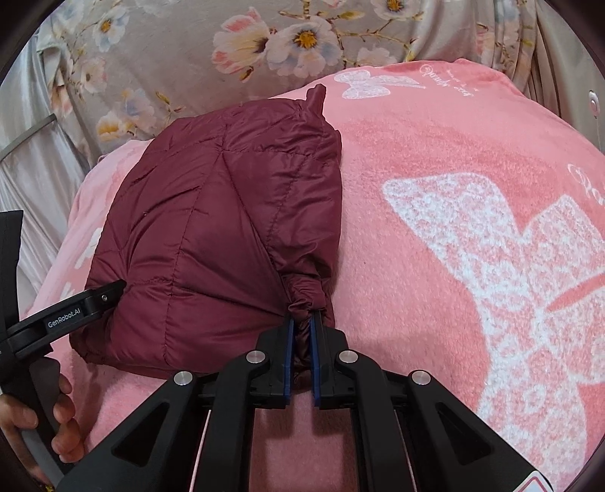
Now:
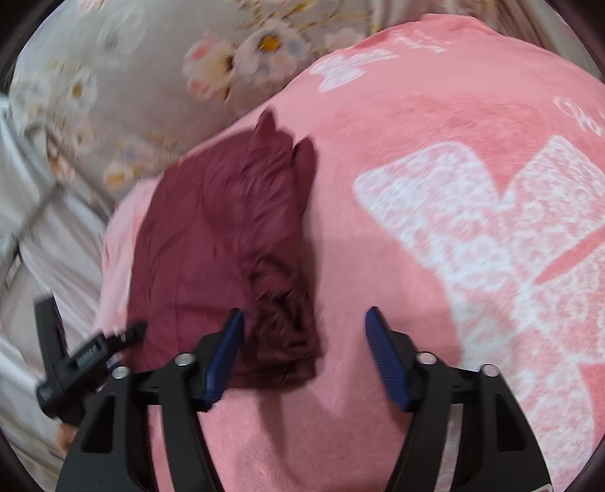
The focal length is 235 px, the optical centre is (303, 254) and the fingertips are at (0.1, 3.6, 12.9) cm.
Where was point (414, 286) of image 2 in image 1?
[447, 295]
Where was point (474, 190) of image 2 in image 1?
[498, 220]
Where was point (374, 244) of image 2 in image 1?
[405, 248]
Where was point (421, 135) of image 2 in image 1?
[451, 161]
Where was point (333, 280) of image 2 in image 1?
[357, 276]
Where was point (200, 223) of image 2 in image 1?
[220, 185]
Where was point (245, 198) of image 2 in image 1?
[289, 174]
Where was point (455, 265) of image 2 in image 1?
[482, 282]
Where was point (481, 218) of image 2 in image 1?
[505, 246]
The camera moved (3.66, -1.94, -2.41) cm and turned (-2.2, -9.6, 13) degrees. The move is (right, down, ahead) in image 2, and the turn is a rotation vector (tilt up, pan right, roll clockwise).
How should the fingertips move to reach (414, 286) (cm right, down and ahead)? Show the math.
Same point in image 1: (447, 295)
Lens distortion: too large to triangulate
Estimated depth ≈ 12.0 cm
Right of the camera ≈ 6.2 cm
Down from the camera ≈ 1.8 cm
From the fingertips = (right, down, depth) - fingertips = (6.2, 1.8, 12.0) - (0.1, 3.6, 12.9) = (6.1, -1.8, -0.9) cm
Between the fingers? no
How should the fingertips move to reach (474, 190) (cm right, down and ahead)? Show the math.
Same point in image 1: (498, 220)
Lens distortion: too large to triangulate
Estimated depth ≈ 12.4 cm
Right of the camera ≈ 11.6 cm
Down from the camera ≈ -4.4 cm
From the fingertips = (right, down, depth) - fingertips = (11.6, -4.4, 12.4) - (0.1, 3.6, 12.9) = (11.5, -8.0, -0.5) cm
Between the fingers? no
